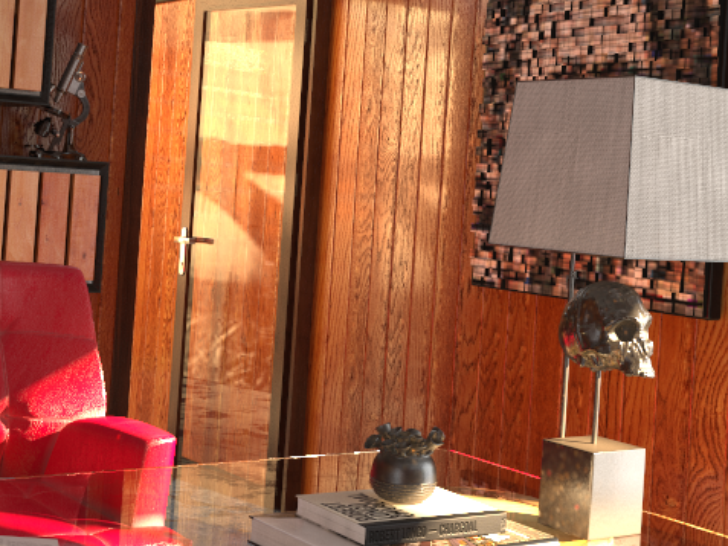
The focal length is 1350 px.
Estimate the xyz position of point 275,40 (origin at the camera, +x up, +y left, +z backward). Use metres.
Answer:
(0.85, 0.33, -4.92)

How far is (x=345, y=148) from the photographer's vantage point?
467 centimetres

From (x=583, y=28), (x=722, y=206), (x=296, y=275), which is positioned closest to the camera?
(x=722, y=206)

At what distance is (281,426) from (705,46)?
2.27 metres

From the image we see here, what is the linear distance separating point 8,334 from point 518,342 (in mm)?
1499

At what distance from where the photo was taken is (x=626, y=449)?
223 centimetres

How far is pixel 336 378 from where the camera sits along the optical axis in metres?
4.69

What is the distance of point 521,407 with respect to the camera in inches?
154

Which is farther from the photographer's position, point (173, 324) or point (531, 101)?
point (173, 324)

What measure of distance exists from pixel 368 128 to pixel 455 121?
1.55ft

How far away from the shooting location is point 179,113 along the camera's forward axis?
5719mm

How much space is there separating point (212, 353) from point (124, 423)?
232 centimetres

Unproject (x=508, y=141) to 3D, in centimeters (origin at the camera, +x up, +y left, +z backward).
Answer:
(22, -24, -223)

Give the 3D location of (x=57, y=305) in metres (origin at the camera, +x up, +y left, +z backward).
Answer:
(-0.07, 0.69, -3.07)

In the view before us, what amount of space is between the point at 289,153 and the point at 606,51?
1.60 meters

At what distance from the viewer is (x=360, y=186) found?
4593mm

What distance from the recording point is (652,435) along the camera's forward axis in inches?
137

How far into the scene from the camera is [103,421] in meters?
2.87

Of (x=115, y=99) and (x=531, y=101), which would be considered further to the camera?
(x=115, y=99)

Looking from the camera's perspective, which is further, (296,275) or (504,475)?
(296,275)

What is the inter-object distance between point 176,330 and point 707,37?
8.88 ft

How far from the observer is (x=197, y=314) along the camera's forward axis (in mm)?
5232

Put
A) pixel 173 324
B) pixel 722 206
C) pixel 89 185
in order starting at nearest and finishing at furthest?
pixel 722 206 → pixel 89 185 → pixel 173 324
